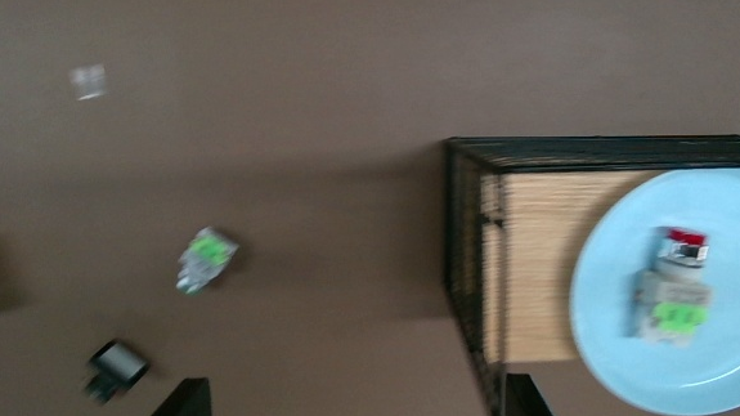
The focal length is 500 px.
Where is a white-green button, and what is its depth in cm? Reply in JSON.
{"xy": [206, 260], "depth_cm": 49.0}
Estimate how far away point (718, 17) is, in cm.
47.9
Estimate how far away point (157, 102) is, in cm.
48.8
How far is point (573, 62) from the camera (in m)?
0.485
